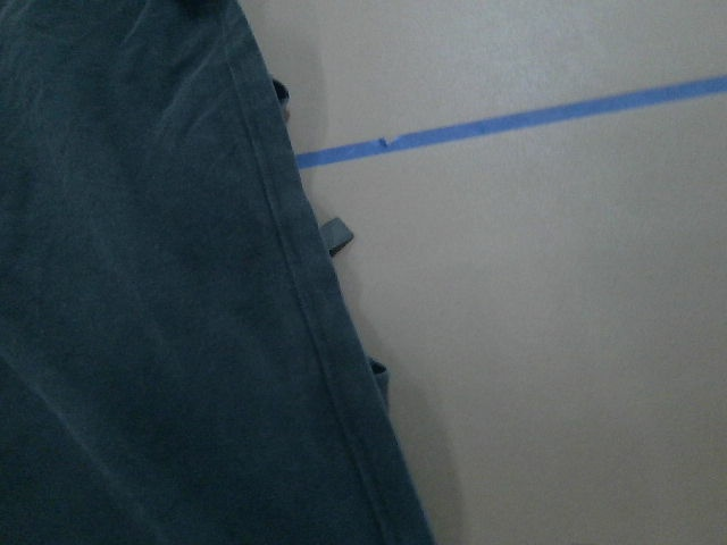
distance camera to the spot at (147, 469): 25.6 centimeters
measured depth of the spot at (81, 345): 28.1 centimeters
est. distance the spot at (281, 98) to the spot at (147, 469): 21.6 centimeters
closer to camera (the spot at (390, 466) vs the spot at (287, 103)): the spot at (390, 466)
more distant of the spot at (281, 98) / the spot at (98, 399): the spot at (281, 98)
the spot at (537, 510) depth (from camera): 23.4 centimeters
